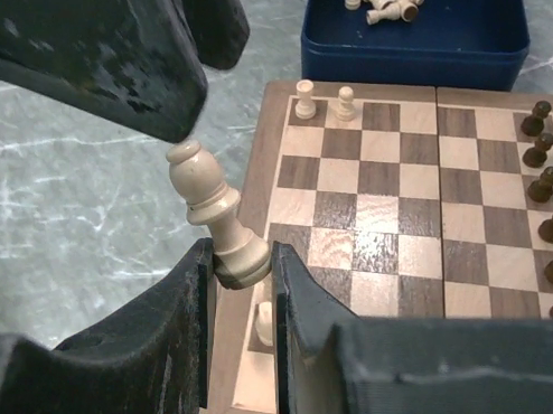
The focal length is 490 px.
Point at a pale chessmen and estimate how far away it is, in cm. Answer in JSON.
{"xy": [196, 173], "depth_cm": 12.1}
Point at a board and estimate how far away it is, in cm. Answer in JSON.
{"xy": [387, 190], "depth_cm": 35.4}
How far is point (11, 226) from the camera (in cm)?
39.5
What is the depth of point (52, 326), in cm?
34.5
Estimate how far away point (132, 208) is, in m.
0.395
